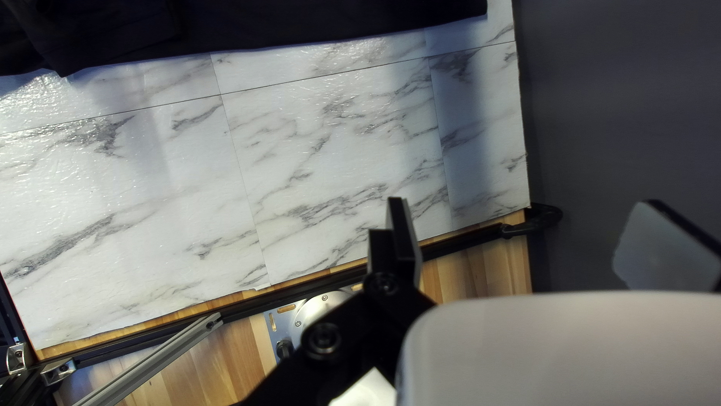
From where this photo was taken, how far away is the spot at pixel (242, 118)?
=> Approx. 53.2 cm
Give an estimate of the distance between the spot at pixel (45, 87) and the spot at pixel (242, 118).
=> Approx. 22.4 cm
What depth would a depth sensor at the camera report for the spot at pixel (359, 57)?
=> Approx. 56.2 cm
What's the camera's distance to the spot at pixel (373, 33)?
=> Approx. 55.5 cm
What's the z-distance of the spot at pixel (210, 138) from the camera?
=> Approx. 52.5 cm
Find the distance between the spot at pixel (210, 138) and the spot at pixel (461, 50).
=> Approx. 39.3 cm
